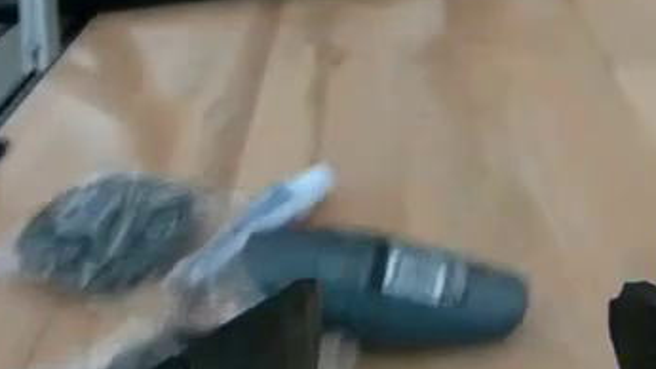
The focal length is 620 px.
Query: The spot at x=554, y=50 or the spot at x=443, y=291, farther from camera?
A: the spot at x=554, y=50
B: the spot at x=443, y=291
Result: A
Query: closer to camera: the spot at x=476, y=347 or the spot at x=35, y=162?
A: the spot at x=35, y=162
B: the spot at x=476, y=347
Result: B
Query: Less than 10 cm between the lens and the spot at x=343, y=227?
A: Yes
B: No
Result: B
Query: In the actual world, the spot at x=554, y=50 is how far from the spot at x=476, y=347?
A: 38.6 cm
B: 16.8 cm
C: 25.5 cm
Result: C
